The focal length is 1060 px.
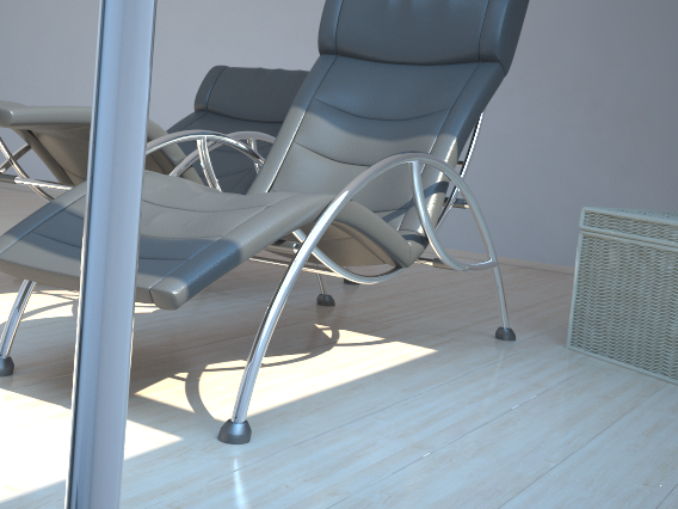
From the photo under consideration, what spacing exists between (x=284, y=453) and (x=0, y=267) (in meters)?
0.82

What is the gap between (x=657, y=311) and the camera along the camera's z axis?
3491mm

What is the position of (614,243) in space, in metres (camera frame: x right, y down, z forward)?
(0.94, -0.04, 3.65)

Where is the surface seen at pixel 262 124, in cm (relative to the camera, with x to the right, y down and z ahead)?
(-34, -57, 466)

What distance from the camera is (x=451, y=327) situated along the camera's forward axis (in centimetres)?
402

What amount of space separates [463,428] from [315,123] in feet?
4.52

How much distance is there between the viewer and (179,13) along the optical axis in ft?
23.6

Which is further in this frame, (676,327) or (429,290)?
(429,290)

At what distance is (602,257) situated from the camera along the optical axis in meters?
3.71

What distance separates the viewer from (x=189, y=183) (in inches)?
119

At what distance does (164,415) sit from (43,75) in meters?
5.85

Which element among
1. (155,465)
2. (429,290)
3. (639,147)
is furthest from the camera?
(639,147)

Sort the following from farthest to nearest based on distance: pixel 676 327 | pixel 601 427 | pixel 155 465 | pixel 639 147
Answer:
pixel 639 147 > pixel 676 327 > pixel 601 427 > pixel 155 465

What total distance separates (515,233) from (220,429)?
3890 mm

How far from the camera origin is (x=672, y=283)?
3434 millimetres

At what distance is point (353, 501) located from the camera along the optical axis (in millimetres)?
2099

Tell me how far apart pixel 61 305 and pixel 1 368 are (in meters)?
1.02

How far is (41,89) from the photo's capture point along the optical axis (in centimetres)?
786

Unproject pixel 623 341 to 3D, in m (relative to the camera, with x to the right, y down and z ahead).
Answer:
(0.96, 0.29, 3.63)

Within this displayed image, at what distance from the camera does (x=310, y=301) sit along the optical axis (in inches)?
170

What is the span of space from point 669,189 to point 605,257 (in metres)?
2.19

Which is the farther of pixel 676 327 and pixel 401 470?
pixel 676 327
